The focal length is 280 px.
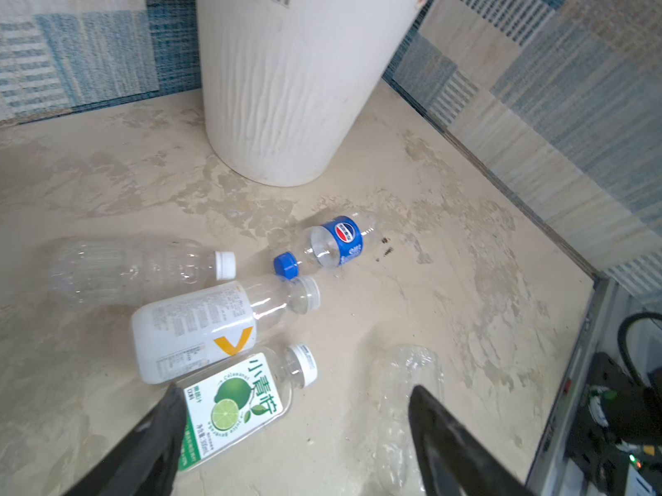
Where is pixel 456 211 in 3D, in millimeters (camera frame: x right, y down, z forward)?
(231, -65, 548)

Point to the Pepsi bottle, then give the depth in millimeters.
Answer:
(335, 241), 341 millimeters

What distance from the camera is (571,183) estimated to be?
0.625 metres

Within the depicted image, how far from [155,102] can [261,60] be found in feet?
0.793

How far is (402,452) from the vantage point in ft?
1.035

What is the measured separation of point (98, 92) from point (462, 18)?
2.401ft

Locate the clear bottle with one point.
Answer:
[130, 270]

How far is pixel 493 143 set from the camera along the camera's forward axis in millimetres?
695

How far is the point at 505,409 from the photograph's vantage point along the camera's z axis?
0.392m

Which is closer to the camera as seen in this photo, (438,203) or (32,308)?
(32,308)

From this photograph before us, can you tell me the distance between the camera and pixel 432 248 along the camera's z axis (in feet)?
1.570

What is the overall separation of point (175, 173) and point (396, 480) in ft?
1.408

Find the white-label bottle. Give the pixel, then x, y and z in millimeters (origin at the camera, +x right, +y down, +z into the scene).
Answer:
(194, 330), at (-117, 66, 226)

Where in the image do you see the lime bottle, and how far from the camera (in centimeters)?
[234, 404], 23.8 centimeters

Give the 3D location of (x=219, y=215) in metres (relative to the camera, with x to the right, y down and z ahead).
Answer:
(-0.150, -0.041, 0.356)

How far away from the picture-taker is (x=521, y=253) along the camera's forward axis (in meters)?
0.562

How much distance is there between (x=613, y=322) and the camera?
0.560 metres

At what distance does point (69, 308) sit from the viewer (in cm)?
24.9

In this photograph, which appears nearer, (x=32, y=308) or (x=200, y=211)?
(x=32, y=308)

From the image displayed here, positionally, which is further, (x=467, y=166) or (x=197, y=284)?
(x=467, y=166)

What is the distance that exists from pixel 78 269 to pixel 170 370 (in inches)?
4.57
